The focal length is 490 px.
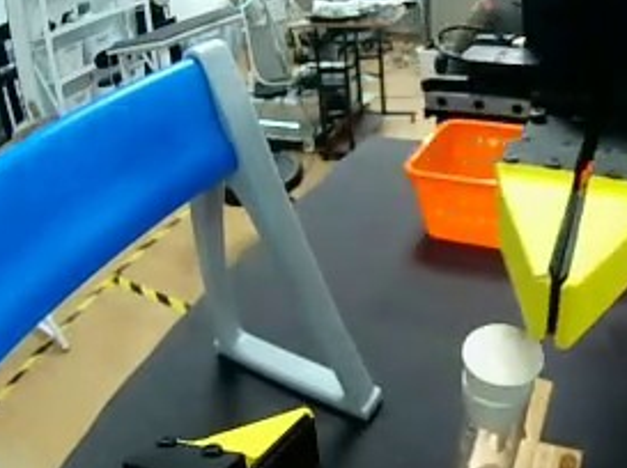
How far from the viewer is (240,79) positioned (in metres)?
0.269

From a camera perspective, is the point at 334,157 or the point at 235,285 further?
the point at 334,157

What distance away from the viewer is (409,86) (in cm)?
352.6

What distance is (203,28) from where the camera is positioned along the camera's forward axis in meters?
3.027

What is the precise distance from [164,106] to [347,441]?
26.1 centimetres

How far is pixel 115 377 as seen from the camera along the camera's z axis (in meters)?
1.547

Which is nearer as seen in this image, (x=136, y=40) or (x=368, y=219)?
(x=368, y=219)

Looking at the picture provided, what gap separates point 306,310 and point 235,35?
14.837 ft

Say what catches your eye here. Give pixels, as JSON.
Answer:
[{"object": "tube", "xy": [499, 423]}]

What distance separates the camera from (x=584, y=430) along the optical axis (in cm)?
29.6

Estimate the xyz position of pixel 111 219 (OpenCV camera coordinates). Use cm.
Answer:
(-9.9, -0.7, 22.1)

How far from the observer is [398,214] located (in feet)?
1.917

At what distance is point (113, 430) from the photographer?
394 mm

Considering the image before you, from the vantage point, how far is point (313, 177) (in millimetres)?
2430

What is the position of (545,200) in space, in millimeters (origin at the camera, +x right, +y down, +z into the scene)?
(57, -9, 112)

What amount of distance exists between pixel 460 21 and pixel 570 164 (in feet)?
12.821

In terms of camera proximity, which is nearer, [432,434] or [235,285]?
[432,434]

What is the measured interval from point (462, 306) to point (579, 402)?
5.77 inches
